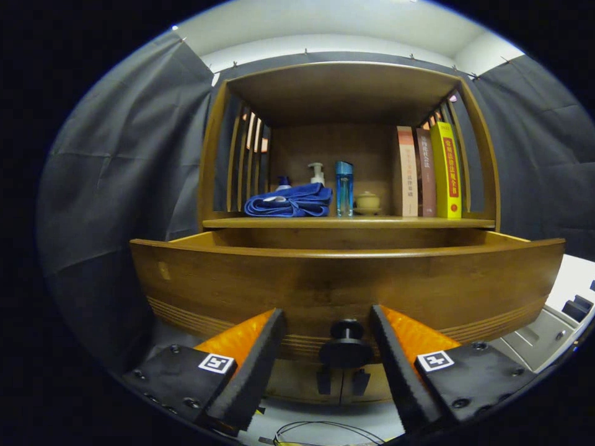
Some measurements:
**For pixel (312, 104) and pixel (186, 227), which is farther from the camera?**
pixel (186, 227)

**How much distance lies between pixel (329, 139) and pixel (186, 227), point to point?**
84.9 centimetres

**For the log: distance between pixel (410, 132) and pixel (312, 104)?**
30.0 centimetres

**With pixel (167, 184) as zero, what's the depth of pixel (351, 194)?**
-27.3 centimetres

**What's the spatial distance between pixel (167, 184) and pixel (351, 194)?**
89.1 centimetres

